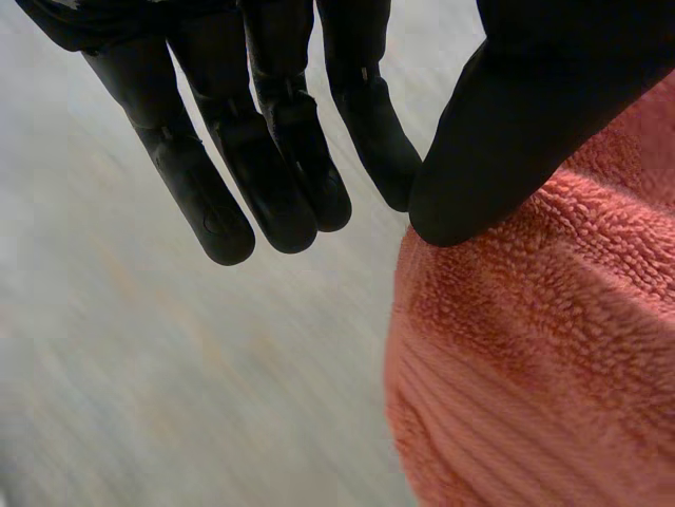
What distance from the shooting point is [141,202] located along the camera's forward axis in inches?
21.87

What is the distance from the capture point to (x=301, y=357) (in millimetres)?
497

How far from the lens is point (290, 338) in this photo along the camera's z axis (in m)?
0.50

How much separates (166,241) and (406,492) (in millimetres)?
422

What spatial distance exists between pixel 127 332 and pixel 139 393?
76mm

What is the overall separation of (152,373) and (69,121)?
0.38 metres

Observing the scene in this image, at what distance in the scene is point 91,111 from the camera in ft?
1.94

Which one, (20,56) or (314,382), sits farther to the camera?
(20,56)

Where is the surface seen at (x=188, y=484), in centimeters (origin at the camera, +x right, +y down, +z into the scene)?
(-16.9, 25.6, 46.3)

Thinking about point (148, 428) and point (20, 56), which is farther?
point (20, 56)

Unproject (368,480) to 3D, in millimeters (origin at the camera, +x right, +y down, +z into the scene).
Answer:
(34, 251, 464)

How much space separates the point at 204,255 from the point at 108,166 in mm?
194

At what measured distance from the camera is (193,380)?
0.49 m

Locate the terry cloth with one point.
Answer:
(538, 360)

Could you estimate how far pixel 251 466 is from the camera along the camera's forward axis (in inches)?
18.36

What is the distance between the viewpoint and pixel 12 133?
58.7cm

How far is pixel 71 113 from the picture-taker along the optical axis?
591 millimetres
